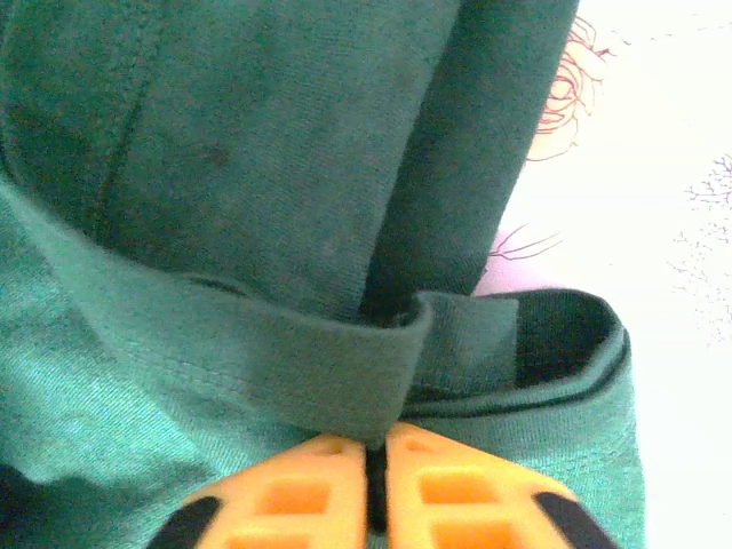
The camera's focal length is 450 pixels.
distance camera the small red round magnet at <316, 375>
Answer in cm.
Not in frame
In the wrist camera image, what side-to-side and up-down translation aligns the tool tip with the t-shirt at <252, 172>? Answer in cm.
2.5 left, 5.2 up
